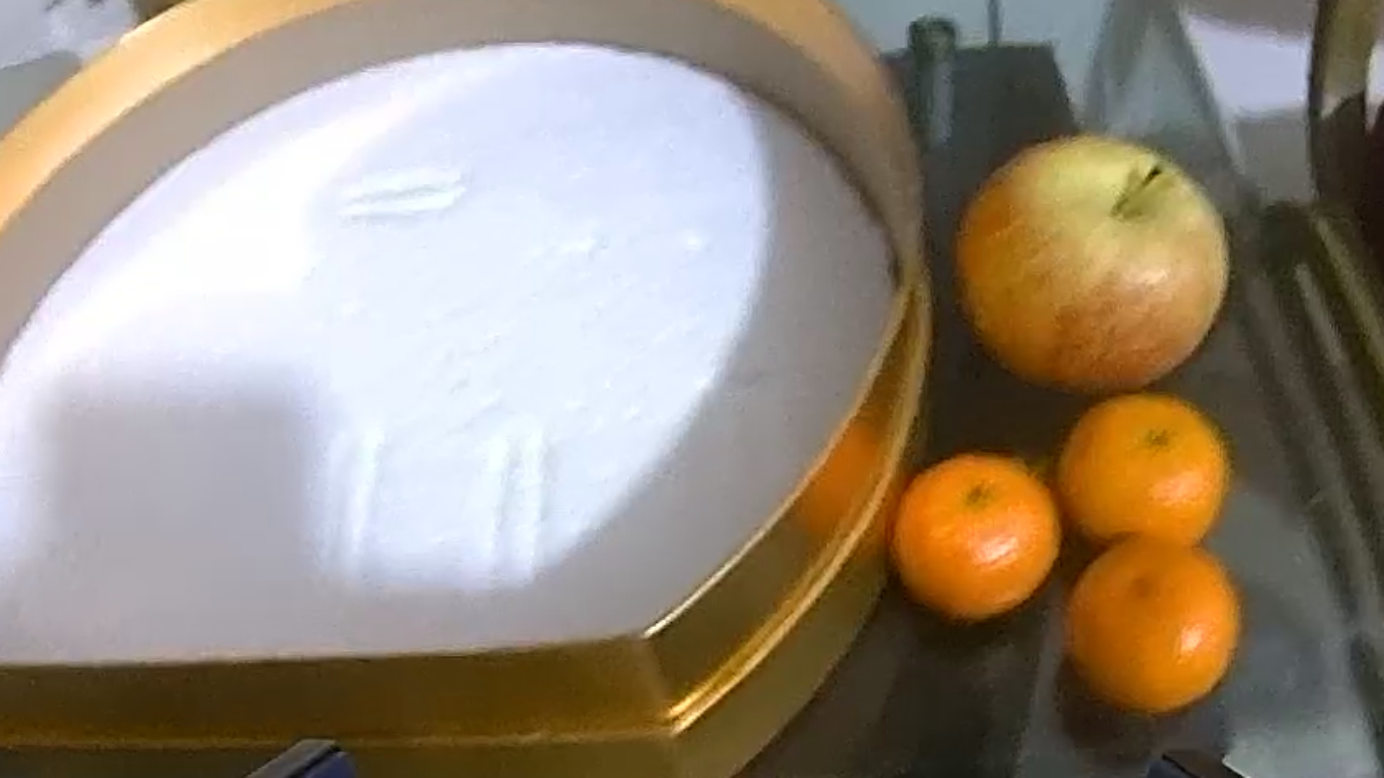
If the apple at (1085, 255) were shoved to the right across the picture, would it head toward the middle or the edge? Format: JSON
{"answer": "the edge"}

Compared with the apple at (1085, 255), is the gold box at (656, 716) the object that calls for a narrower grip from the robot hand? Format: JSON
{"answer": "no"}

